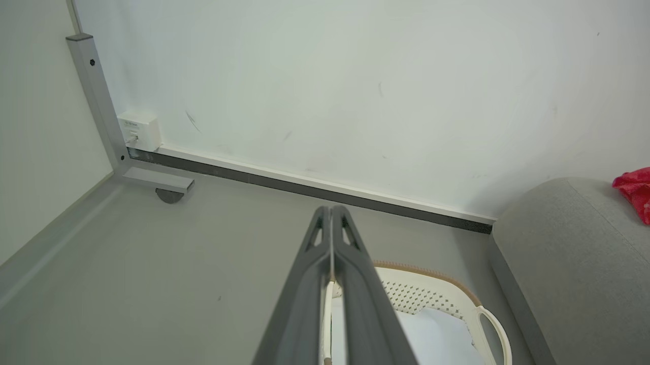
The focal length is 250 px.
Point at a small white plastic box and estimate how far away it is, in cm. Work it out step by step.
Pixel: (139, 130)
Edges: (135, 110), (144, 151)
Size in the image = sqrt((144 - 135)^2 + (151 - 110)^2) = 42 px
True size: about 11.1 cm
Depth = focal length * true size / size in the image = 250 * 11.1 / 42 = 66.1 cm
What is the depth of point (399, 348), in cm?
5.2
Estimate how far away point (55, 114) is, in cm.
42.8
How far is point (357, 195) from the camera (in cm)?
78.9
